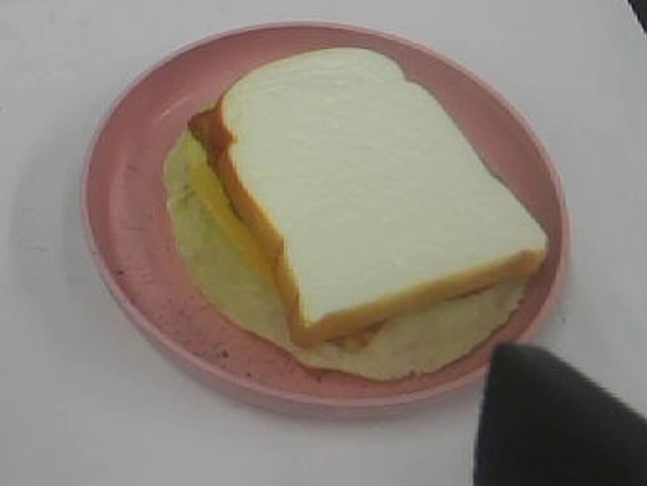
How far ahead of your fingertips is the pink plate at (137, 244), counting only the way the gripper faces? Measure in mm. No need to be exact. 280 millimetres
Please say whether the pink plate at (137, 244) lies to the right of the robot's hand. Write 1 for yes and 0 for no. 0
